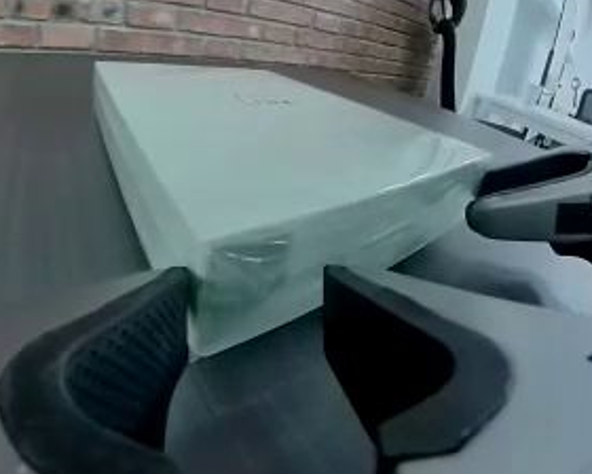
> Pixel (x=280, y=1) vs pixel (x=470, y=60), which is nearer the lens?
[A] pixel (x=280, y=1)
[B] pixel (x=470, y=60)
A
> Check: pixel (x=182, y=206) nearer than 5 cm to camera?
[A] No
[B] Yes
A
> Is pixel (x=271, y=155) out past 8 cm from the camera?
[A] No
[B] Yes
B
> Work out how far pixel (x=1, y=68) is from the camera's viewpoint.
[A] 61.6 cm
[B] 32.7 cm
B
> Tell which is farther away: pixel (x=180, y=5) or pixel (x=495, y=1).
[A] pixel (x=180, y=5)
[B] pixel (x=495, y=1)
B
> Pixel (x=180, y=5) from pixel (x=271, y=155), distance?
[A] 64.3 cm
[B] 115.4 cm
A
